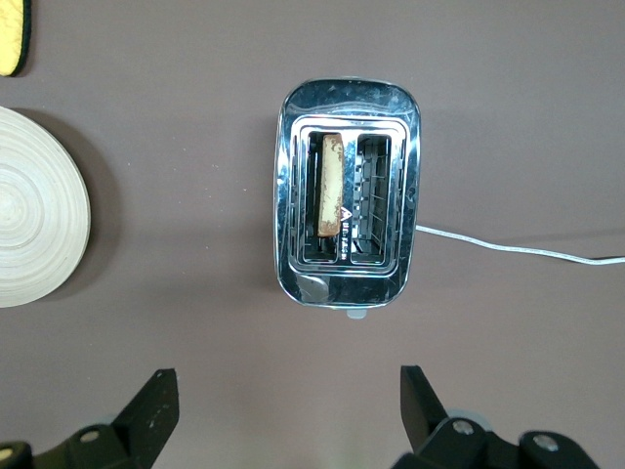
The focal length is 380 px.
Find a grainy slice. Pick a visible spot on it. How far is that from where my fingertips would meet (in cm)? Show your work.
Where the fingertips would meet: pixel (289, 373), depth ~ 16.4 cm
Grainy slice: pixel (333, 158), depth ~ 39.3 cm
Ahead = object depth - fingertip depth = 39.3 - 16.4 = 22.9 cm
Right of the fingertips ~ 3.0 cm
Down from the fingertips ~ -14.0 cm
Total distance = sqrt(ahead**2 + right**2 + down**2) = sqrt(22.9**2 + 3.0**2 + (-14.0)**2) = 27.0 cm
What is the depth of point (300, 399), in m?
0.640
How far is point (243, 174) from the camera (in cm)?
57.8
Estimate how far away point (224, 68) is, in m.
0.552
